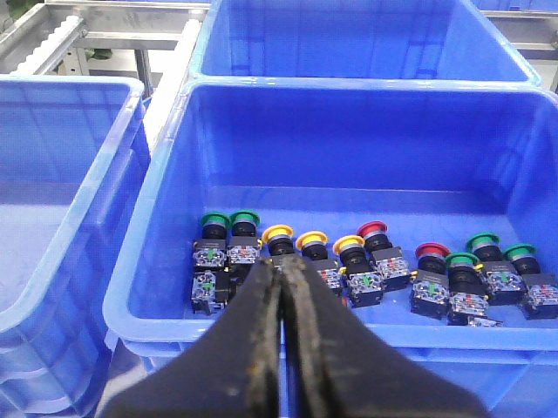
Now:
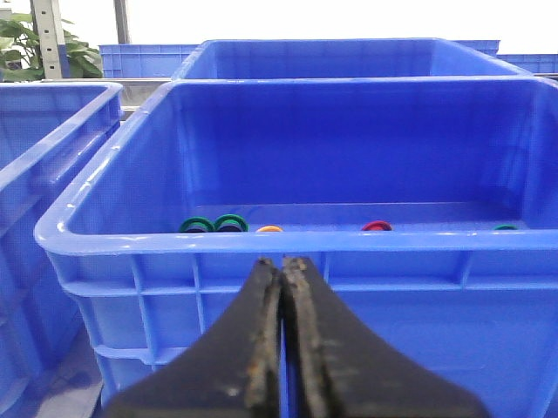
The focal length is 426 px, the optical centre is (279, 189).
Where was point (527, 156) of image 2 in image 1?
[521, 161]
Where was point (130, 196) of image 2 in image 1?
[164, 231]
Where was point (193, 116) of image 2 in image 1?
[211, 113]
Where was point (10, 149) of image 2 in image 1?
[40, 134]
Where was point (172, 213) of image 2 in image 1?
[194, 210]
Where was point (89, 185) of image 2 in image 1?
[137, 254]
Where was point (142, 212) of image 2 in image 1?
[173, 234]
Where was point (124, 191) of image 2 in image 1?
[160, 231]
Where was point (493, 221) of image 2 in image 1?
[480, 216]
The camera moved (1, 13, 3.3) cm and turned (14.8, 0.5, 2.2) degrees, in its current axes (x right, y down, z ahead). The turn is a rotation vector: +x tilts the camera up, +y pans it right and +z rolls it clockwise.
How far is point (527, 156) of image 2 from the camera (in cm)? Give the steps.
In image 1: (521, 161)
Lens distortion: small
With the camera's turn undone = (521, 161) rotated by (-14.8, -0.5, -2.2) degrees = (520, 263)
Shift in y = 263 - 156 = 107 px
Pixels from centre = 263 - 189 = 74 px
Depth = (focal length * move down - pixels from centre * move ahead) / shift = (426 * 13 - 74 * 3.3) / 107 = (5538 - 244.2) / 107 = 5293.8 / 107 = 49.5 cm
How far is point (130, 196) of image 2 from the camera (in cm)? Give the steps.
In image 1: (164, 231)
Lens distortion: small
With the camera's turn undone = (164, 231) rotated by (-14.8, -0.5, -2.2) degrees = (157, 353)
Shift in y = 353 - 196 = 157 px
Pixels from centre = 353 - 189 = 164 px
Depth = (focal length * move down - pixels from centre * move ahead) / shift = (426 * 13 - 164 * 3.3) / 157 = (5538 - 541.2) / 157 = 4996.8 / 157 = 31.8 cm
